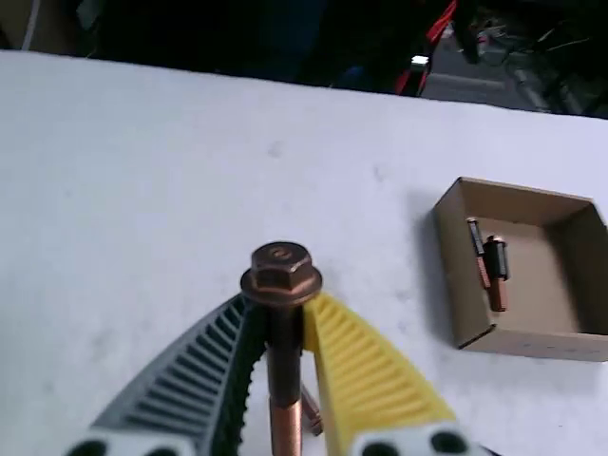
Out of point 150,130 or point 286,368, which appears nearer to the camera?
point 286,368

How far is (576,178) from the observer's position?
0.488 metres

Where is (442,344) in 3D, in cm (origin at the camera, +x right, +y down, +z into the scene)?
(11.5, 9.5, 34.0)

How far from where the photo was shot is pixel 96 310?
0.293 metres

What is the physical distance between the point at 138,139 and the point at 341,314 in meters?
0.291

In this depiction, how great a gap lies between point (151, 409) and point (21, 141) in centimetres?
31.6

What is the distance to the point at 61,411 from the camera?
10.23 inches

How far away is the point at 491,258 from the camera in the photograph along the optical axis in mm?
370

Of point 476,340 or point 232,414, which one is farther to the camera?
point 476,340

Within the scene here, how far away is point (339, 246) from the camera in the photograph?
1.174 ft

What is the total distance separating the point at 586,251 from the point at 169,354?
16.85 inches

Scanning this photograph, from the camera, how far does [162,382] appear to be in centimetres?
9.0

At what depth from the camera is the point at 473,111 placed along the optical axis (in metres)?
0.496

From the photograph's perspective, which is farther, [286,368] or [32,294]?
[32,294]

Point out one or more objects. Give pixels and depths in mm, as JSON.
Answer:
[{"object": "bolt", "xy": [280, 270], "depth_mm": 111}]

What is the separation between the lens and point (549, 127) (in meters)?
0.521

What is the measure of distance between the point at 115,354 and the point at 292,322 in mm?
212

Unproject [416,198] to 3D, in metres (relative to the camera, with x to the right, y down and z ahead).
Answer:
(0.113, -0.024, 0.406)
